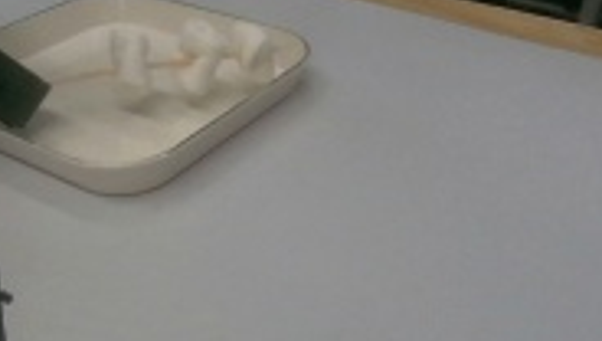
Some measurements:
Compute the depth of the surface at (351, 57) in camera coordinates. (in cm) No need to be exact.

Roughly 40 cm.

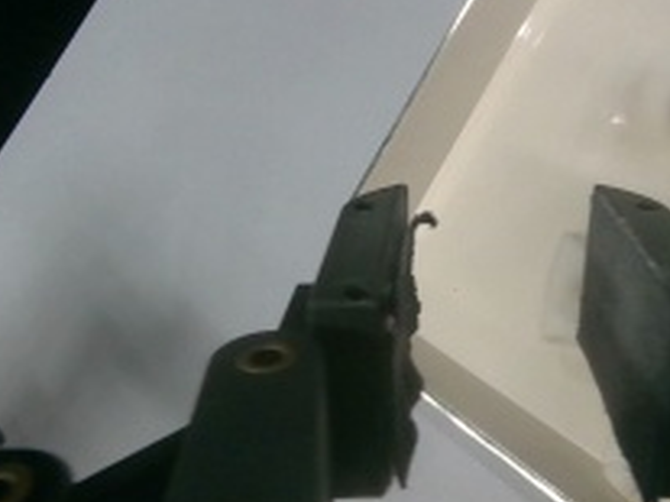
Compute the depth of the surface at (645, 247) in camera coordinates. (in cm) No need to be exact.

Roughly 8 cm.

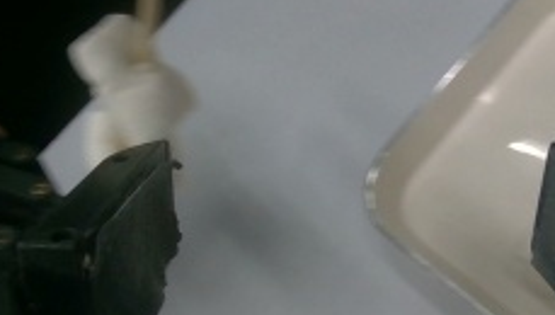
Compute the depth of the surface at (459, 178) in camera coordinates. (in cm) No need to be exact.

Roughly 22 cm.

